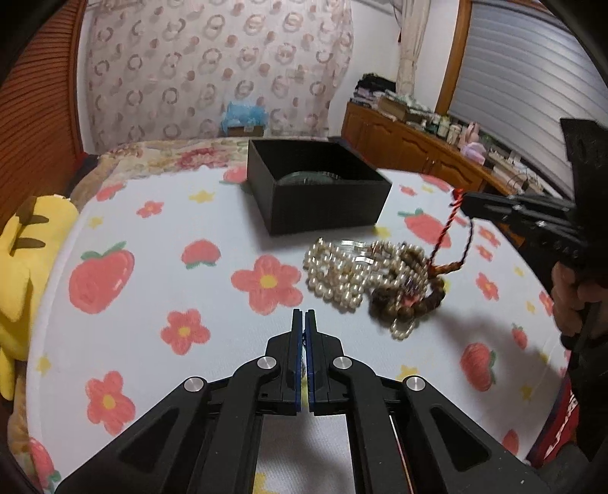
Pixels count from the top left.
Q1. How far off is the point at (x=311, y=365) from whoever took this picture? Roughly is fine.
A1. 0.08 m.

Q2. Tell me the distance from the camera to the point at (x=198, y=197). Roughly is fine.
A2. 0.25 m.

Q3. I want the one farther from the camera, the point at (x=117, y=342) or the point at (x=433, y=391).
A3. The point at (x=117, y=342).

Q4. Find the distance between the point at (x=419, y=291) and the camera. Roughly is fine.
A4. 0.20 m.

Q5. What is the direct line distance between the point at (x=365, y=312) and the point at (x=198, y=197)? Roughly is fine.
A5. 0.22 m.

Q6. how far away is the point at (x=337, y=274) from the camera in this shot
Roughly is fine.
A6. 0.18 m.

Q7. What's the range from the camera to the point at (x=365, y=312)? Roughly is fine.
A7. 0.18 m.

